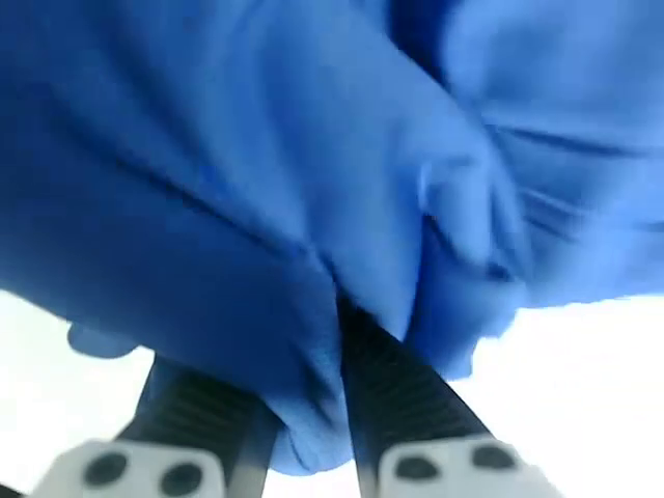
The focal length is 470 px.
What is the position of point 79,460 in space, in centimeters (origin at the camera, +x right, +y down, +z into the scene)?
(-4.1, 3.3, 7.2)

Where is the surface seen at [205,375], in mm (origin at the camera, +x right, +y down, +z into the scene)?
(-31, 28, 105)

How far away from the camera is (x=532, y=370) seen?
0.183m

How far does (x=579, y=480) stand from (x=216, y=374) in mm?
194

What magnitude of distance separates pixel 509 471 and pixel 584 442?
6.30 inches

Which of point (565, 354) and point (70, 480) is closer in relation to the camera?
point (70, 480)

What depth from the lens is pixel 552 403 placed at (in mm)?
192

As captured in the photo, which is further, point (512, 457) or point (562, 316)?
point (562, 316)

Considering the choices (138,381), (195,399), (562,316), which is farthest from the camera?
(138,381)

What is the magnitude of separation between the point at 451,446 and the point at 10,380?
8.37 inches

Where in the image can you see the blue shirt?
(312, 187)

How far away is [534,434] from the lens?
7.99 inches

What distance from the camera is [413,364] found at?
0.355ft

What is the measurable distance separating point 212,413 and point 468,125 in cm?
9.4

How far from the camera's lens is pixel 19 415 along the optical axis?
0.222 meters

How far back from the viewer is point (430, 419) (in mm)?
89

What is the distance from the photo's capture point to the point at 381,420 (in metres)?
0.089

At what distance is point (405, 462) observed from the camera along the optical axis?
75 mm
